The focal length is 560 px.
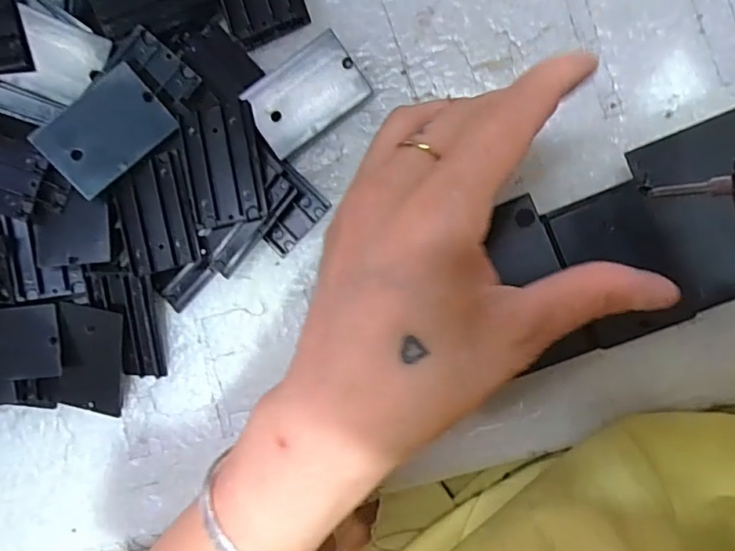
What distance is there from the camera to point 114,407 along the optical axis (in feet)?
0.947

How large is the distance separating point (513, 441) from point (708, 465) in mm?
76

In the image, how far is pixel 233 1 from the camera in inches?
10.64

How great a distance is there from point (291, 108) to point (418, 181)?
0.429 feet

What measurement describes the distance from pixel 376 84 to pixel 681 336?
17.9cm

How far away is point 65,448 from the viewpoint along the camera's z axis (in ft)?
0.973

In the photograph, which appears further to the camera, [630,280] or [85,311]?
[85,311]

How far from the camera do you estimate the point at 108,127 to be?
0.845 ft

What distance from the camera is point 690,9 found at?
247 millimetres

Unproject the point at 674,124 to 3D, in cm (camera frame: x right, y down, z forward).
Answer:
(13.5, -6.7, 24.8)

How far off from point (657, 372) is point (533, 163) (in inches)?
4.22

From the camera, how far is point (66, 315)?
28.0cm

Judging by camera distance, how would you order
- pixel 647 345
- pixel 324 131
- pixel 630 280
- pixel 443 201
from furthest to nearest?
pixel 324 131
pixel 647 345
pixel 630 280
pixel 443 201

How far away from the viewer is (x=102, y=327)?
27.7 cm

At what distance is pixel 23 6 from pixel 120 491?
239mm

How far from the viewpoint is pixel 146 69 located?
26.2 cm

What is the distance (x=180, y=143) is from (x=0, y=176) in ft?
0.279

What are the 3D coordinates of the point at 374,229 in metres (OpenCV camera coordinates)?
(0.002, -0.013, 0.161)

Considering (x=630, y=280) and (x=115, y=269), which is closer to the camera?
(x=630, y=280)

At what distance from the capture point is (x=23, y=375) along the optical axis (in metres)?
0.284

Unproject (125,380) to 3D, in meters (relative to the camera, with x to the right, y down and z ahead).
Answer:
(-0.123, 0.054, 0.286)

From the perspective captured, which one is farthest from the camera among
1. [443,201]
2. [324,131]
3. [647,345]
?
[324,131]

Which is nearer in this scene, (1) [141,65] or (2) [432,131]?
(2) [432,131]
